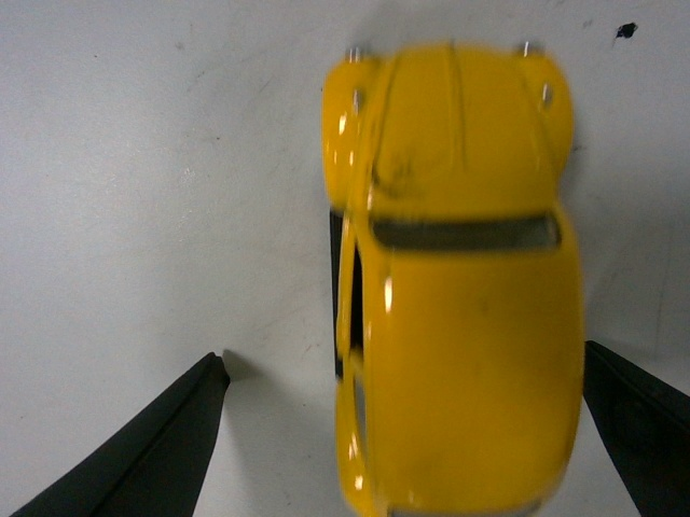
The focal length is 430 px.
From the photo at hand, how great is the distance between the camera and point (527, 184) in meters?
0.07

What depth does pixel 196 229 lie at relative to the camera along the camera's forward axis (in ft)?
0.32

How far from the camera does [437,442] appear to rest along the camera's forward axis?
0.218 ft

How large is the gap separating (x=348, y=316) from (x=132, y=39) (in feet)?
0.24

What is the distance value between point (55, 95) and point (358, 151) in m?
0.07

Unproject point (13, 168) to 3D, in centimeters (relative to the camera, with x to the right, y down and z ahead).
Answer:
(-7.4, -2.1, 9.5)

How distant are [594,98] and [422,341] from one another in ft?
0.22

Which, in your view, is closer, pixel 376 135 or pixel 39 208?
pixel 376 135

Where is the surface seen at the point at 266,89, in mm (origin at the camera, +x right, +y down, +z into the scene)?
(-17, -37, 91)

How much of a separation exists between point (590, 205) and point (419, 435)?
0.07 m

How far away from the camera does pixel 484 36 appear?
0.09 m

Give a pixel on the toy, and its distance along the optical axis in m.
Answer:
(458, 280), 0.065 m

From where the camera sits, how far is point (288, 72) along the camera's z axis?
90 millimetres

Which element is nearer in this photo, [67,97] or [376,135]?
[376,135]

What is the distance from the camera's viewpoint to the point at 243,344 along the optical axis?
101 millimetres

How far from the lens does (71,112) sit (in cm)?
9.2

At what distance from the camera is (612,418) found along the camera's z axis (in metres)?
0.08
